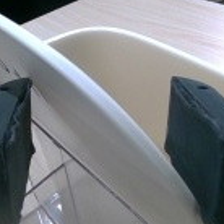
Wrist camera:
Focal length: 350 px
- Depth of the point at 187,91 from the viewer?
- 9.8 centimetres
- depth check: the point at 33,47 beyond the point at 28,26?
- No
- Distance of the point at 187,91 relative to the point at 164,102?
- 13.0 centimetres
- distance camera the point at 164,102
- 22.7 centimetres
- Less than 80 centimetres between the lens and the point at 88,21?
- Yes
